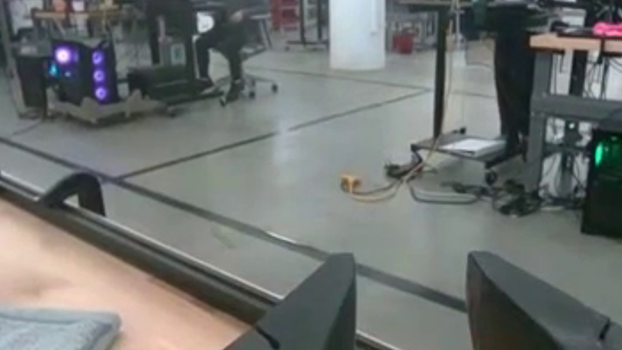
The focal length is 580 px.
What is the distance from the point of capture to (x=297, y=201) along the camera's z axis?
118.44 inches

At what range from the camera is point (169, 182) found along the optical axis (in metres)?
3.33

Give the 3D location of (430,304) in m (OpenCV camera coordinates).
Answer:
(0.426, 0.457, 2.010)

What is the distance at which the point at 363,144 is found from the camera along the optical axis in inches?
153.67

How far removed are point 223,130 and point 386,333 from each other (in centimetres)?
276.7

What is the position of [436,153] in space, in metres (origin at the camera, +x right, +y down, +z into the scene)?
(0.787, -0.133, 3.561)

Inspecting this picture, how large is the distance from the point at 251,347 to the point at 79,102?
4895mm

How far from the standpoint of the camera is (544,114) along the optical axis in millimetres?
2680

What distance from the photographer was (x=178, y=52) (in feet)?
15.99

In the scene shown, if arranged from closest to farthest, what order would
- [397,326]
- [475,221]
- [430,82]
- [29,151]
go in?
[397,326], [475,221], [29,151], [430,82]

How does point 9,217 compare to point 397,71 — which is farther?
point 397,71

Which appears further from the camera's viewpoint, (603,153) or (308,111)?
(308,111)

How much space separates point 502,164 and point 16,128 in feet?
11.93

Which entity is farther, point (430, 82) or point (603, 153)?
point (430, 82)

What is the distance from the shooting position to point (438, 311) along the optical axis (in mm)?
1971

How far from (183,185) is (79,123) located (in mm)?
1946

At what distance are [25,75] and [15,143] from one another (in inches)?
31.28

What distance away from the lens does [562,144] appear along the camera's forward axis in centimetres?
275.8

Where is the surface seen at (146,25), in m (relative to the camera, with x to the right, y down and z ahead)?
(-1.304, -1.196, 4.728)

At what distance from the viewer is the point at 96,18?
4680mm

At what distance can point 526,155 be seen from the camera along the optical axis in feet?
9.26

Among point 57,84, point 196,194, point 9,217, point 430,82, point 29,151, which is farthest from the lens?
point 430,82

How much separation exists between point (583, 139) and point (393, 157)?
121.1 cm
